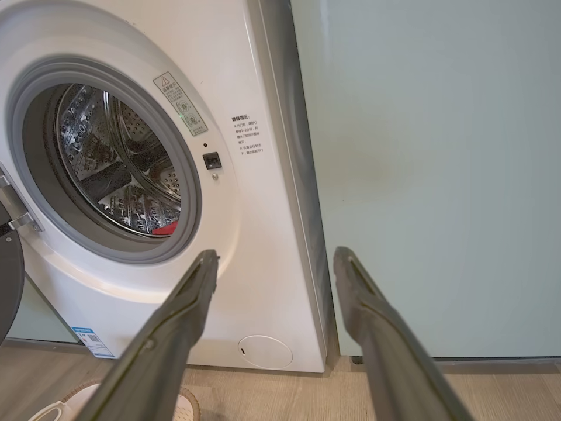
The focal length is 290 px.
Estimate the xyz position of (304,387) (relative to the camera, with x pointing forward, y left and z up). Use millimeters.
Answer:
(581, -49, -360)

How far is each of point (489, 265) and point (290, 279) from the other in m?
0.280

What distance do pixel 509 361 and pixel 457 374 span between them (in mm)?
94

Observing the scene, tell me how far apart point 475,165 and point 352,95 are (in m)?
0.165

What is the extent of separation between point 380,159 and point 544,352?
0.447 meters

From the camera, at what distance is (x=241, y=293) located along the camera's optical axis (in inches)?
19.34

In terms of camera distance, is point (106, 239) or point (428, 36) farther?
point (106, 239)

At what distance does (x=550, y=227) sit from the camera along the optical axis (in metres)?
0.356

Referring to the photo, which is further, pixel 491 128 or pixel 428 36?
pixel 491 128

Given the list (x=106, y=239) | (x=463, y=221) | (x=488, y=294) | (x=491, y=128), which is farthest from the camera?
(x=106, y=239)

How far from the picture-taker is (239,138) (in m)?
0.350

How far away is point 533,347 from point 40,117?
0.886 m

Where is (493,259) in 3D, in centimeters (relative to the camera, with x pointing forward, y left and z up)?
(39.1, -28.9, -6.6)

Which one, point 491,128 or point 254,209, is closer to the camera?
point 491,128

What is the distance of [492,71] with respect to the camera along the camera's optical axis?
0.285m

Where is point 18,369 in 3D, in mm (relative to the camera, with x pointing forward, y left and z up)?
(760, 741, -452)

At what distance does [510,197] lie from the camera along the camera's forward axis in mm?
345

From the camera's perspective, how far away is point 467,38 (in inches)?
10.82

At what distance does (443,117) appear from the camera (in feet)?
1.025

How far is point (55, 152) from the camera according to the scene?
51.0cm

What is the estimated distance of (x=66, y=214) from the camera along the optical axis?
509mm

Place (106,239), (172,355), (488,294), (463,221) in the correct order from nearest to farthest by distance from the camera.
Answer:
(172,355), (463,221), (488,294), (106,239)

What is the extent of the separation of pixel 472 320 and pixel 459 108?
33.3cm
